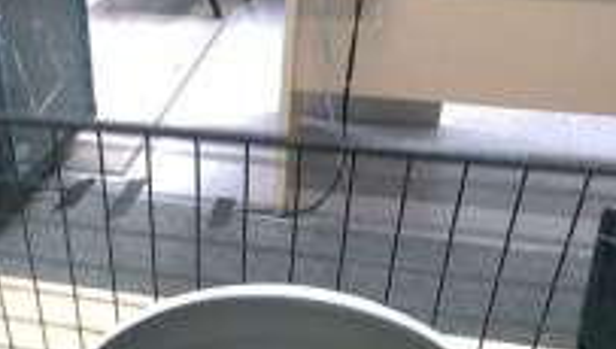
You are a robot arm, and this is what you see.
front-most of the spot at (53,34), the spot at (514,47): the spot at (514,47)
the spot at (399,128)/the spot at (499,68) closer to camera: the spot at (499,68)
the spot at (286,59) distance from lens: 1.46 m
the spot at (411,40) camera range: 1.43 m
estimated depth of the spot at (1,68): 1.36 m
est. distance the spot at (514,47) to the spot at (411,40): 0.21 m
